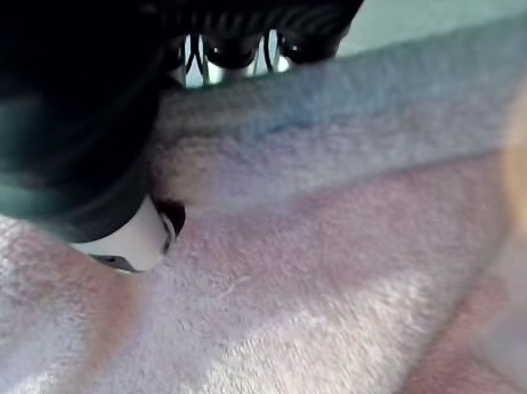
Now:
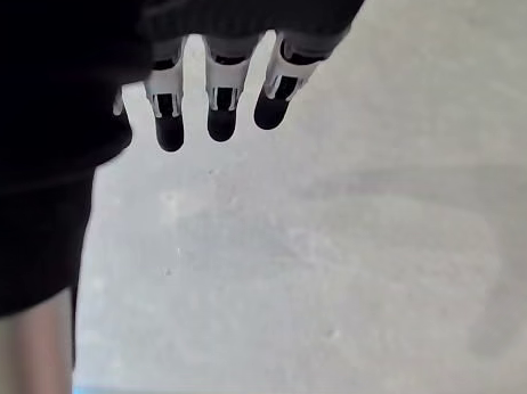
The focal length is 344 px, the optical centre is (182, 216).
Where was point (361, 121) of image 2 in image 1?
out of view
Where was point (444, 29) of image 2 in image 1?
out of view
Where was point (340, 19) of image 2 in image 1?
on the gripper
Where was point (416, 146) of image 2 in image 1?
out of view
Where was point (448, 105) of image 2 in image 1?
out of view
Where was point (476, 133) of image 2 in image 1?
out of view
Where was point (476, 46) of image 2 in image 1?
out of view
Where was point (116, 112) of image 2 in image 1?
on the gripper
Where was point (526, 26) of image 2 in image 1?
out of view
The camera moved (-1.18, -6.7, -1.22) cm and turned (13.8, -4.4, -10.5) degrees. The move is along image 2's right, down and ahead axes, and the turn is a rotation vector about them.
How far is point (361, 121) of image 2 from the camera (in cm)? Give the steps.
In image 1: out of view, so can't triangulate
Depth ≈ 25.1 cm
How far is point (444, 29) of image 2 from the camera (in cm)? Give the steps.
In image 1: out of view, so can't triangulate
Depth ≈ 25.7 cm
